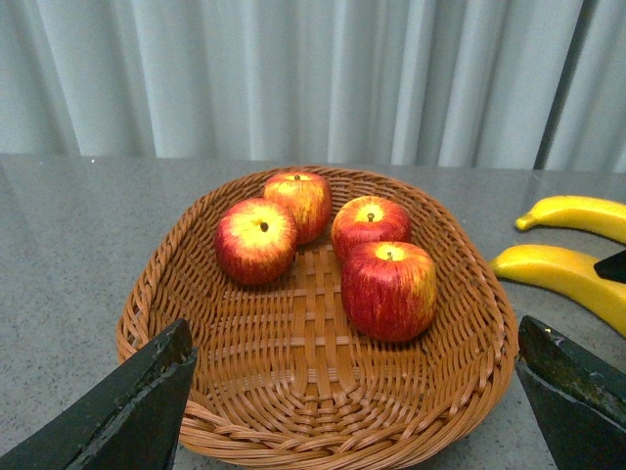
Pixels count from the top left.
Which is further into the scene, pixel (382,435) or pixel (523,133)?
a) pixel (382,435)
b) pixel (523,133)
b
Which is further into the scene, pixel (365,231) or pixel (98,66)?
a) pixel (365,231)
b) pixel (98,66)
b
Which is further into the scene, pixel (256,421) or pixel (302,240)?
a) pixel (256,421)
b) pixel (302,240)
b
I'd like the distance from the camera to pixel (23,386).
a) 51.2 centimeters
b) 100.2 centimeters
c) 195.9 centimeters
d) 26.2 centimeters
d
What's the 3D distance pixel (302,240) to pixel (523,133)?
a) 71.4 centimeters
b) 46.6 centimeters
b
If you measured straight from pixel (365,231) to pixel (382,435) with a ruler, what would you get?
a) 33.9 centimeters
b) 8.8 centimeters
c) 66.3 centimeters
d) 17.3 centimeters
d
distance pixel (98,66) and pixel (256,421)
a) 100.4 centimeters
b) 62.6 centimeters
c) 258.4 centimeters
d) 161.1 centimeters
b
